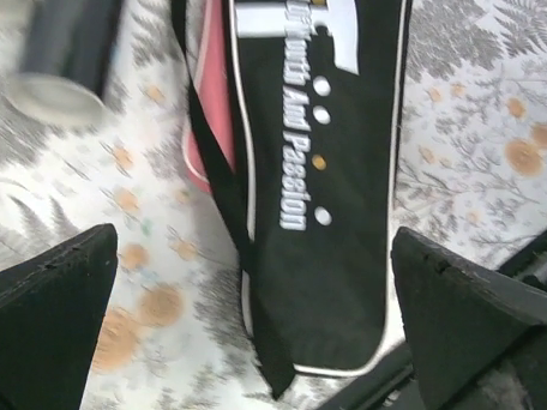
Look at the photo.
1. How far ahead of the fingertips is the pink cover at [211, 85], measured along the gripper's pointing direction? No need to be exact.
20 cm
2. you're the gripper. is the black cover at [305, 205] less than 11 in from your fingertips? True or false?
true
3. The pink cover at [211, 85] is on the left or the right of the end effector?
left
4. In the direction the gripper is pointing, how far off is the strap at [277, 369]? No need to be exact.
1 cm
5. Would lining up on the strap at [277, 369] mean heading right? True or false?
true
